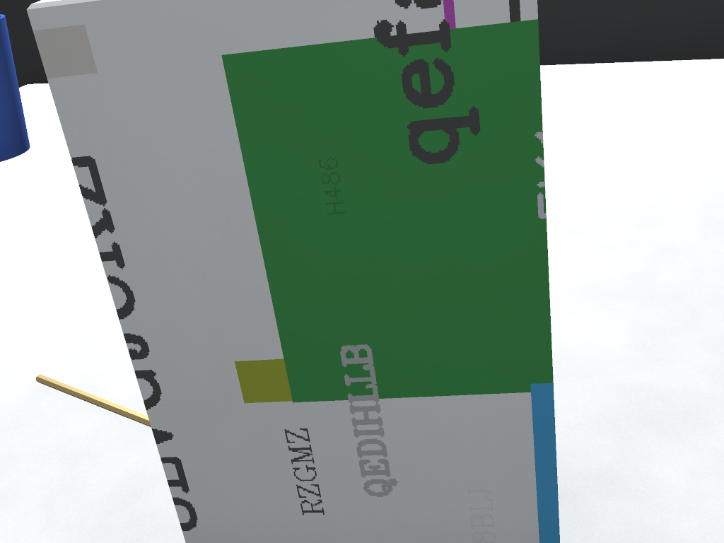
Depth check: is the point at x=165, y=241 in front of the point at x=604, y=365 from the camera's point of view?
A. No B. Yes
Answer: B. Yes
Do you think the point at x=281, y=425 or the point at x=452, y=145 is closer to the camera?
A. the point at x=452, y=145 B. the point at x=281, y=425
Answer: A. the point at x=452, y=145
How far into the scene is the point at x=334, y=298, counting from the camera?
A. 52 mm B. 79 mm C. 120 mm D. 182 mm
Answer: D. 182 mm
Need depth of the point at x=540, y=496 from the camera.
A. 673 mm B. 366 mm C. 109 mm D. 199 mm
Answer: D. 199 mm
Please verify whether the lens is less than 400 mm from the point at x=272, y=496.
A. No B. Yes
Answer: B. Yes
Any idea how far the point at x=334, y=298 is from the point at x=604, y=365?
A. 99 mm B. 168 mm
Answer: B. 168 mm
